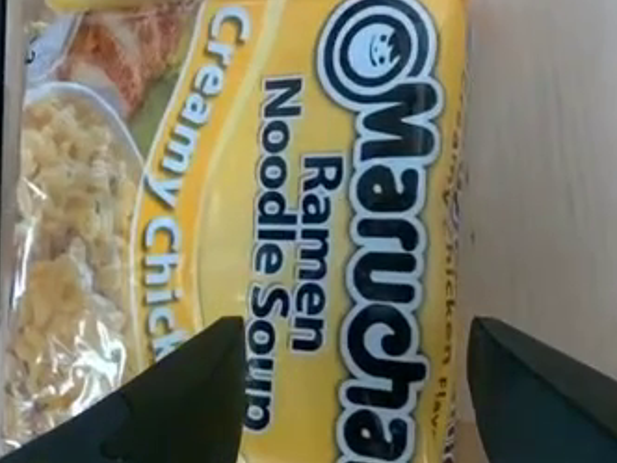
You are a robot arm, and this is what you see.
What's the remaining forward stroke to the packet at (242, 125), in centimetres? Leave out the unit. 2.9
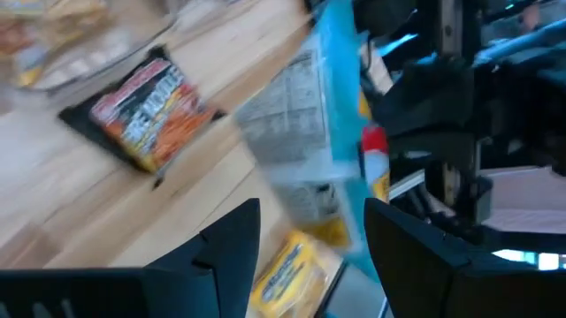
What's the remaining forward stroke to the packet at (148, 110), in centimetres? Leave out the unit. 22.0
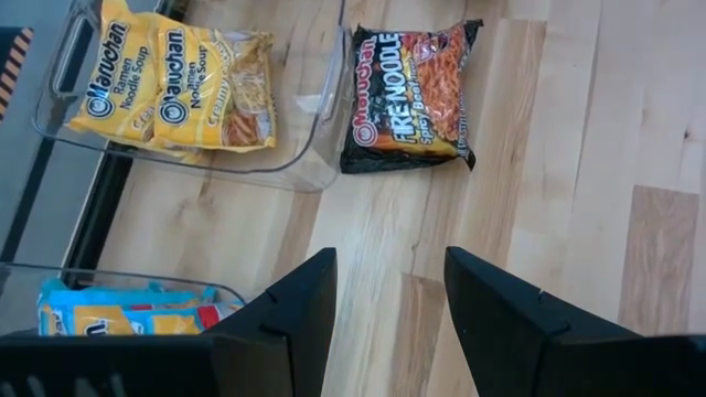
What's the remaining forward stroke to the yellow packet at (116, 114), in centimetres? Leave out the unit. 24.0
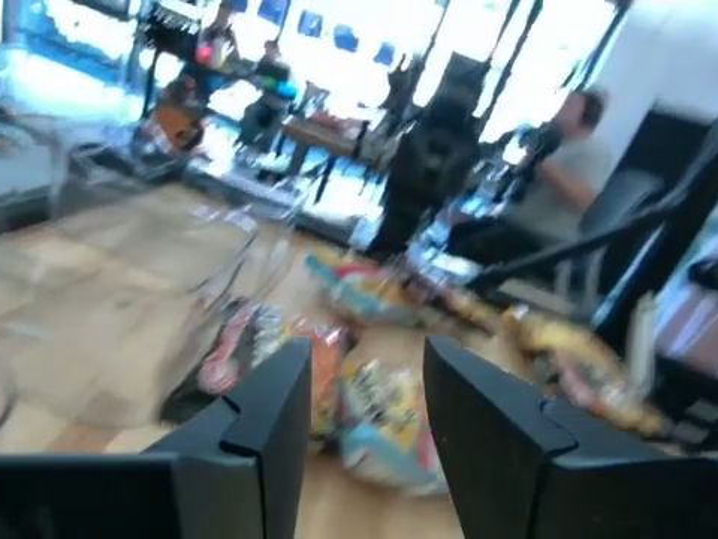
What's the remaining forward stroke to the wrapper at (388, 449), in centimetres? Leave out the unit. 15.8
